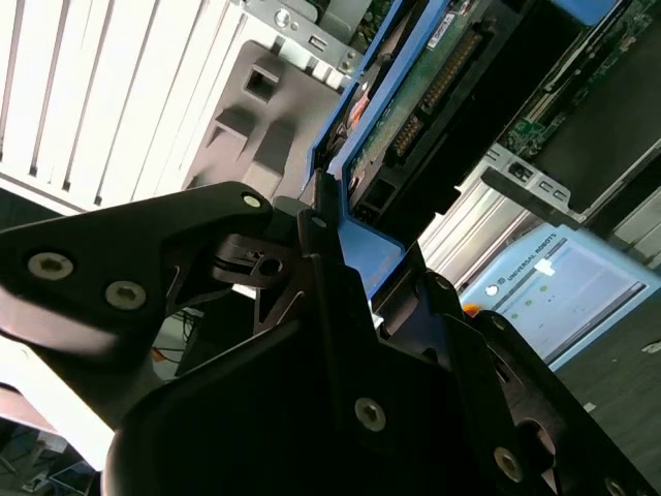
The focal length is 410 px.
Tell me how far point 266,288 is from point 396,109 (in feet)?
0.251

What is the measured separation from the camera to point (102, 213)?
84 mm

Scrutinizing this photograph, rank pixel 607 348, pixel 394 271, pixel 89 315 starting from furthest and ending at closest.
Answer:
pixel 607 348 > pixel 394 271 > pixel 89 315

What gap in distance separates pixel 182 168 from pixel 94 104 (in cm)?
11.5

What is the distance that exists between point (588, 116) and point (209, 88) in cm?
39.3

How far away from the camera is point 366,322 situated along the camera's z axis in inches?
3.43

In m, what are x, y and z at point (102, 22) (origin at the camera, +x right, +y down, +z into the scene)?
(-0.230, -0.226, 0.412)

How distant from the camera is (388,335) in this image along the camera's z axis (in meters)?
0.133

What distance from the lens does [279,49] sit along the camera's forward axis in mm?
422

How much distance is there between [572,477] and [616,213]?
30.5 cm

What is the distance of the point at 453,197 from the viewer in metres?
0.135

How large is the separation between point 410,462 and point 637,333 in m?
2.136

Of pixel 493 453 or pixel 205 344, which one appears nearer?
pixel 493 453

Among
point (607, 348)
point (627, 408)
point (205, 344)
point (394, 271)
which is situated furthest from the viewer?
point (627, 408)

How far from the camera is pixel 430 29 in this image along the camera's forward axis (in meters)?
0.135

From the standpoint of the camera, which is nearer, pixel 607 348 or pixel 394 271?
pixel 394 271

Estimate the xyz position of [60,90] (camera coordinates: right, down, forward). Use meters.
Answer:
(-0.297, -0.171, 0.447)

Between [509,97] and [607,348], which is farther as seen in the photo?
[607,348]

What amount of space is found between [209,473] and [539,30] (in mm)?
126

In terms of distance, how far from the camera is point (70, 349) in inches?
2.65

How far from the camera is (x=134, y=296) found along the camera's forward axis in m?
0.072

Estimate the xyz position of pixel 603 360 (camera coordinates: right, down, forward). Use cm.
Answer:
(123.6, 51.9, 182.3)

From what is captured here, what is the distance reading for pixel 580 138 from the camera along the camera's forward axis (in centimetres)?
39.3
